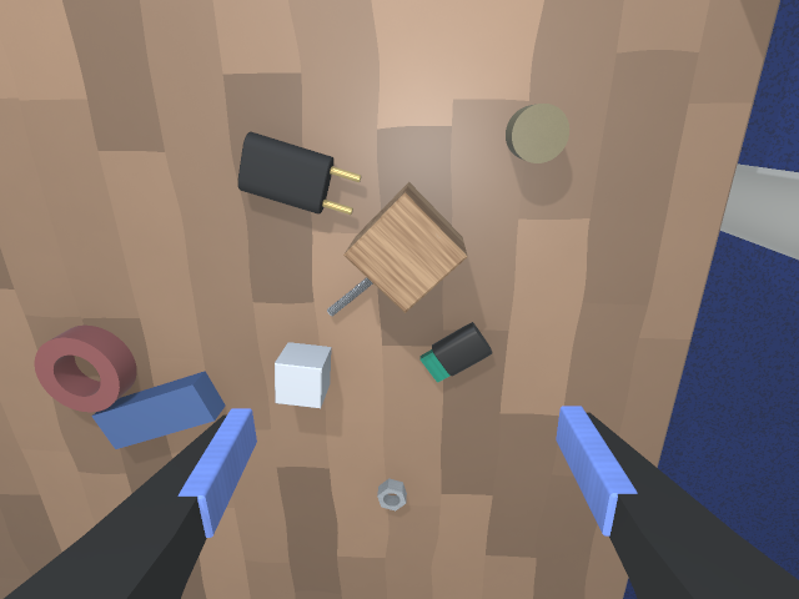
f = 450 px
[INFO] gripper tip distance to the plug located at (456, 352) (millimeters): 167
[INFO] end effector approach distance the cylinder located at (537, 132) (millimeters): 139
[INFO] tool-frame move to the block located at (407, 248) (millimeters; count right and down and forward as positive): (2, -17, 120)
[INFO] the plug located at (289, 174) alignment move from the gripper's centerline (millimeters; positive means right and down): (-63, -50)
[INFO] nearer jaws the block located at (160, 411) vs the block located at (302, 374): block located at (302, 374)
[INFO] range to the nut located at (392, 499) from gripper tips (millimeters): 252
[INFO] the bolt located at (348, 297) lateral offset relative to the gripper (millimeters; count right as positive): -34
